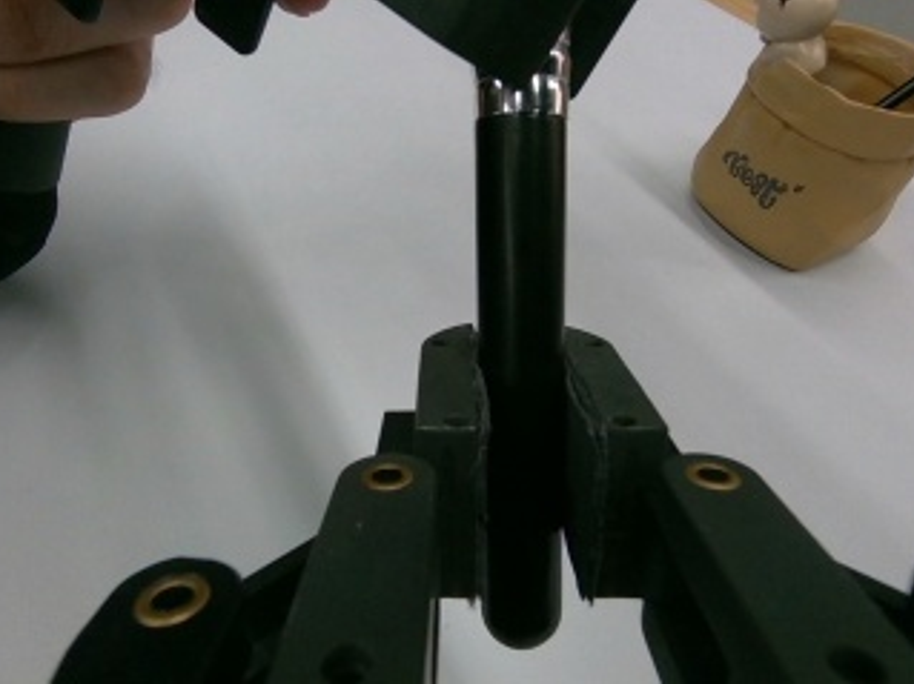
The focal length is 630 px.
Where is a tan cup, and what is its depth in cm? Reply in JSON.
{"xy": [809, 158], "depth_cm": 24.2}
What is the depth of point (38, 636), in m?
0.162
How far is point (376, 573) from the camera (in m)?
0.055
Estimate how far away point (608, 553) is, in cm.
7.5
